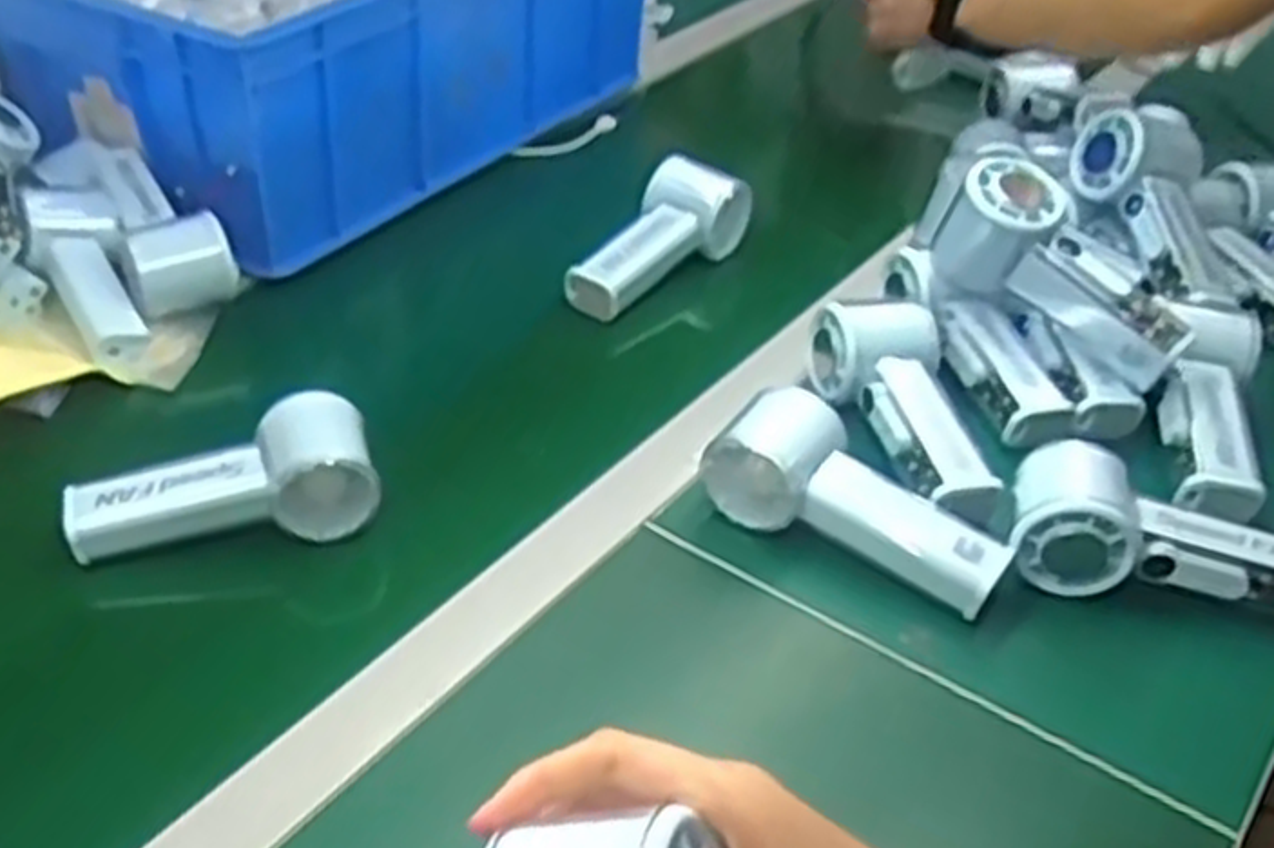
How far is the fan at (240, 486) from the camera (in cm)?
62.7
